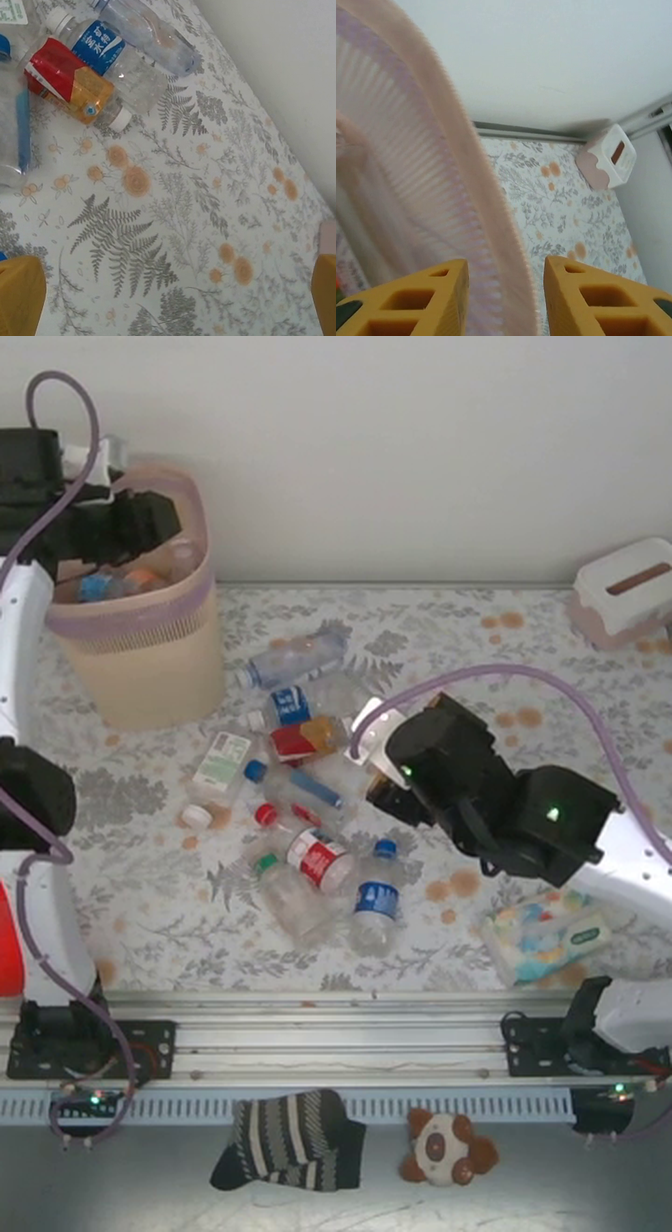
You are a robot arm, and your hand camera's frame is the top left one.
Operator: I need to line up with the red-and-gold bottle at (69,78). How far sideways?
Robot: Left 0.116 meters
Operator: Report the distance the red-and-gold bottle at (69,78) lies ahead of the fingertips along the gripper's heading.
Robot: 0.282 meters
